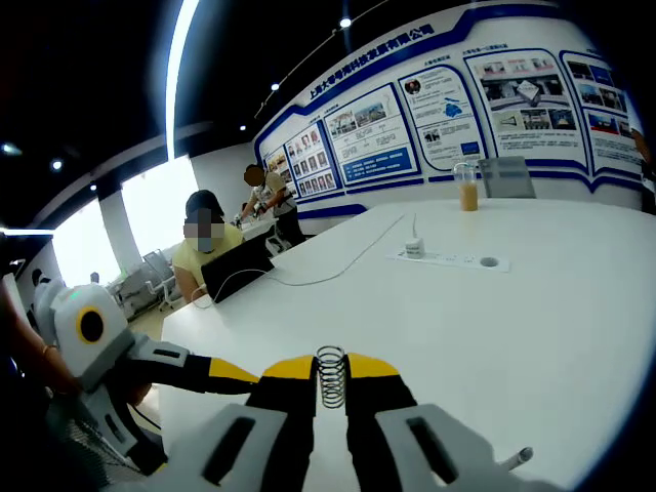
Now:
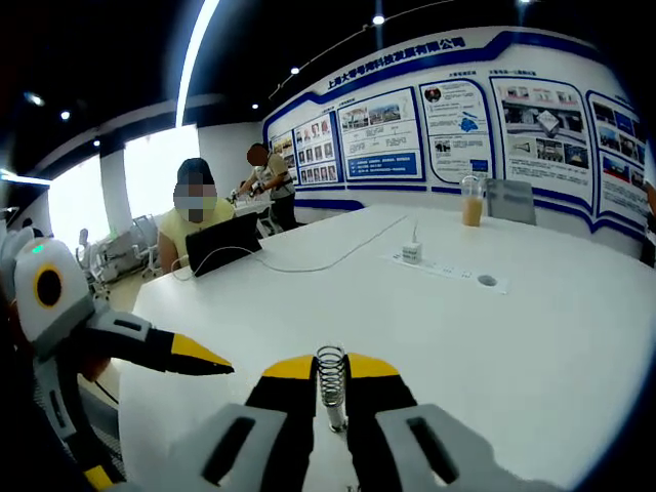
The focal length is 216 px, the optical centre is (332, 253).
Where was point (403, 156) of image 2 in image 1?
[395, 152]
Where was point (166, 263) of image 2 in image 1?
[186, 295]
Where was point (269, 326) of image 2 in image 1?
[292, 337]
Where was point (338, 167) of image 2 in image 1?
[335, 174]
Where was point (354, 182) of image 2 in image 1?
[352, 187]
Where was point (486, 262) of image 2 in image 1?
[487, 245]
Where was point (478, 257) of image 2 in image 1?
[478, 241]
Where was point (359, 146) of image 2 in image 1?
[351, 150]
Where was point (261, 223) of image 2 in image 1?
[269, 242]
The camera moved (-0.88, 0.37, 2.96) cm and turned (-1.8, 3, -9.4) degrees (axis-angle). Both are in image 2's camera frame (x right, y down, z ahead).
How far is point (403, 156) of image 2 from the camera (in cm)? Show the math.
In image 1: (395, 152)
Lens distortion: too large to triangulate
Depth ≈ 210.5 cm
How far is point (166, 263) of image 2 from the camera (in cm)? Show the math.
In image 1: (186, 295)
Lens distortion: too large to triangulate
Depth ≈ 65.8 cm
